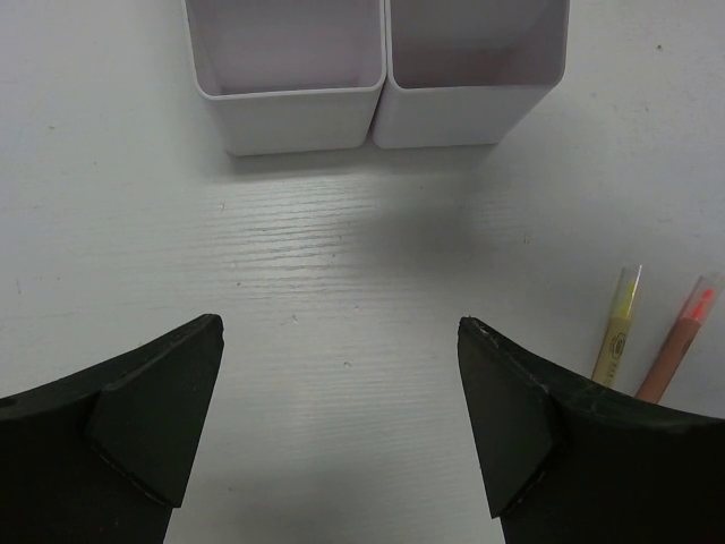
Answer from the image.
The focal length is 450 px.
For the surface at [258, 402] versus the surface at [617, 76], closer to the camera is the surface at [258, 402].
The straight-line distance between the surface at [517, 221] and the surface at [566, 278] is 0.05m.
Comparing the surface at [687, 453] and the surface at [555, 154], the smaller distance from the camera belongs to the surface at [687, 453].
Measured point to point, the surface at [258, 402] and the surface at [687, 453] are 0.24m apart.
The image puts the surface at [613, 70] at a depth of 0.32m.
The z-distance from the camera to the surface at [517, 221] is 0.29m.
